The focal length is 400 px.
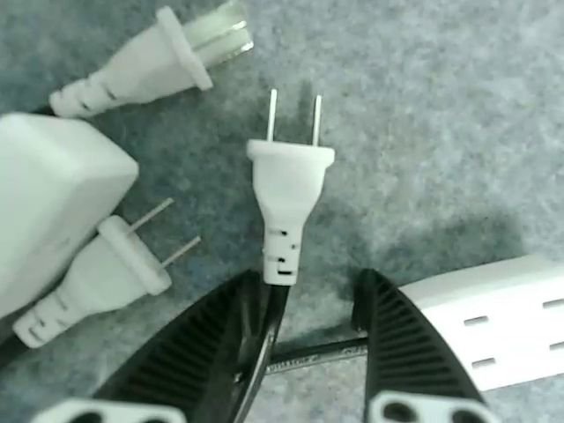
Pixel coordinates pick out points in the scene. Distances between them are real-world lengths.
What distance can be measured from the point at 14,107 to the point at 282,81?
90 millimetres

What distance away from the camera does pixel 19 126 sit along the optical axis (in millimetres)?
93

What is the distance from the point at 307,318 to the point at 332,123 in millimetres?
71

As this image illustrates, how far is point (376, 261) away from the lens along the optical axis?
146mm

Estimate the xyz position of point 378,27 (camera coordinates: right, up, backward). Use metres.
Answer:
(0.030, 0.064, -0.139)

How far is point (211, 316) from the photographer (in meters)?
0.105

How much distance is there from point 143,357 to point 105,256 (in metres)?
0.043

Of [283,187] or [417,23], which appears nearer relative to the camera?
[283,187]

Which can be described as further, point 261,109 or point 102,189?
point 261,109

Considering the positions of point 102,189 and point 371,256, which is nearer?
point 102,189

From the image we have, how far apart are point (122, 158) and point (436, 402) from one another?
10.3 centimetres

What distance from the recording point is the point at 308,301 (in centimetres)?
14.6

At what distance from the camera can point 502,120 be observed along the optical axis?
5.76 inches

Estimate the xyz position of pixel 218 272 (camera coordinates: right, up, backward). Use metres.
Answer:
(-0.026, -0.022, -0.141)

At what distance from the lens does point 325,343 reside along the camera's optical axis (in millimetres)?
148

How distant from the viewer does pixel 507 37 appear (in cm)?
14.4

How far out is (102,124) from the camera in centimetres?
13.3

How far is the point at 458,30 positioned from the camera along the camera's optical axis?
142mm

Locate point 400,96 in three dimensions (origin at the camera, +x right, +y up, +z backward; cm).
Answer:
(3.9, 4.1, -14.2)

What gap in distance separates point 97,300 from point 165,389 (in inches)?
1.98

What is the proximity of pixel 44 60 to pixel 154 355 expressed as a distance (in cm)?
10.6
